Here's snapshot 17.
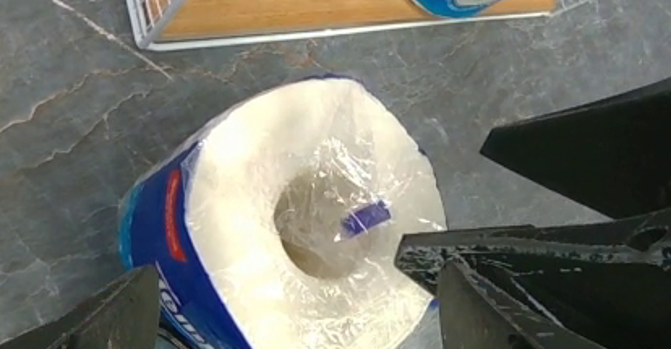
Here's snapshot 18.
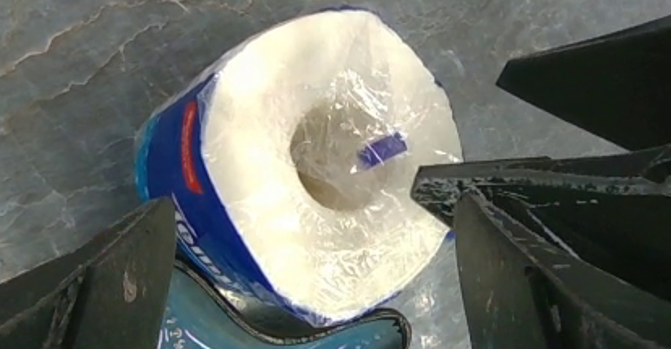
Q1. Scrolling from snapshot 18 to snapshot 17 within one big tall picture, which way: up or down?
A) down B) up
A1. B

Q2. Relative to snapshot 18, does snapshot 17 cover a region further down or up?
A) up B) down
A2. A

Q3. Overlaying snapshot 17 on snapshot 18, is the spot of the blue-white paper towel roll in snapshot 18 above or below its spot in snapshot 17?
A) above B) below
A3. A

